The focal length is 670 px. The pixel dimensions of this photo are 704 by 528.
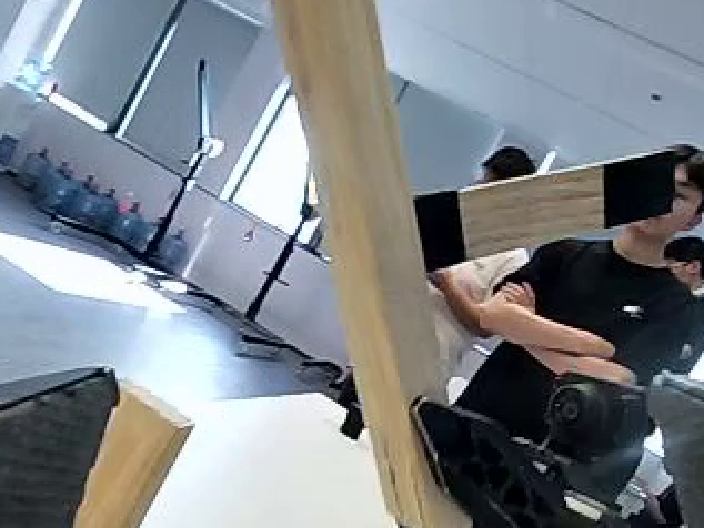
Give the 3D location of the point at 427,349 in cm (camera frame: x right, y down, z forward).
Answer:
(2.9, 3.3, 25.8)

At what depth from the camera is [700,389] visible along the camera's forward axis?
0.257ft

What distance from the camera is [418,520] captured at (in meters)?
0.255

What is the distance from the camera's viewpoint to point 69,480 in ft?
0.277

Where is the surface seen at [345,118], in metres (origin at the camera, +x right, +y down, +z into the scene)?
(-0.002, -0.050, 0.245)

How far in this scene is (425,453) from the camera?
254mm

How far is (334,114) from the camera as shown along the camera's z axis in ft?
0.806

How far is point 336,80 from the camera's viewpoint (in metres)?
0.244

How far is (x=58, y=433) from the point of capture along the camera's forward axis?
83mm

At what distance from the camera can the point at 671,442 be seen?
85 millimetres

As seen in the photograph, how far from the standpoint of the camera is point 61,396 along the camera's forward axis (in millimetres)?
85
